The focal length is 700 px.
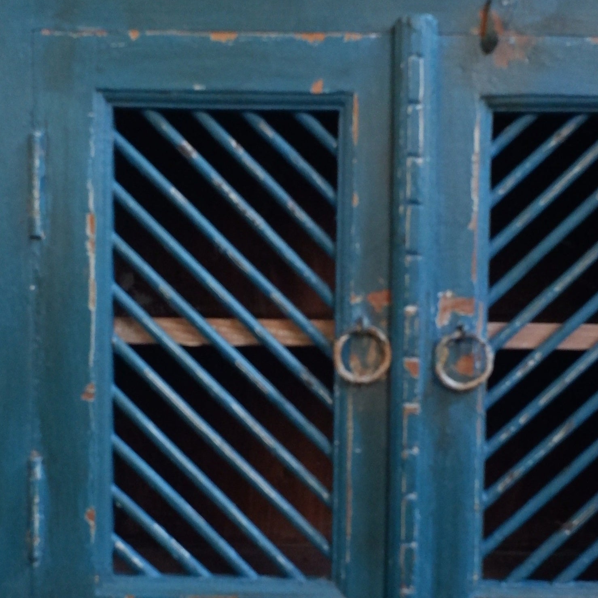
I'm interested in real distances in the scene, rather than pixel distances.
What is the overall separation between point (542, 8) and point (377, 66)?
181 mm

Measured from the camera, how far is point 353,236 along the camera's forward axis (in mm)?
730

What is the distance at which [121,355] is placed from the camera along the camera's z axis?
772 millimetres

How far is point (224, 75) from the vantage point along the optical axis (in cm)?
72

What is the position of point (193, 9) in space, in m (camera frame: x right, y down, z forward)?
(-0.11, -0.30, 0.72)

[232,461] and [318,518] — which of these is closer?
[232,461]

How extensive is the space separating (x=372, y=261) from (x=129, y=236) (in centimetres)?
36

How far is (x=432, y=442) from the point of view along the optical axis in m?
0.74

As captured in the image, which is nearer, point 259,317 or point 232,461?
point 232,461

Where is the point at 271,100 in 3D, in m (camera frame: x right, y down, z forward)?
(-0.03, -0.21, 0.73)

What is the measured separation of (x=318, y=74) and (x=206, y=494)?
52 cm

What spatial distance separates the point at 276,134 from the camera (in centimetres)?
75

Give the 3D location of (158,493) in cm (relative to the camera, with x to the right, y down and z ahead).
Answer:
(-17, 23, 86)

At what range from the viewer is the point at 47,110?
0.73 metres

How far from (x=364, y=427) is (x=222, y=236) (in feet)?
0.86

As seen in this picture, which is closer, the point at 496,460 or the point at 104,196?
the point at 104,196

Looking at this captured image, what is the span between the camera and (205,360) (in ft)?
3.41

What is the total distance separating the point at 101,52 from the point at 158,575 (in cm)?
56

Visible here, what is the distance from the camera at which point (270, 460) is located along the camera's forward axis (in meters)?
1.04

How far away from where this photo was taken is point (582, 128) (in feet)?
2.79

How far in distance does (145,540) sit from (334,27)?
2.26ft
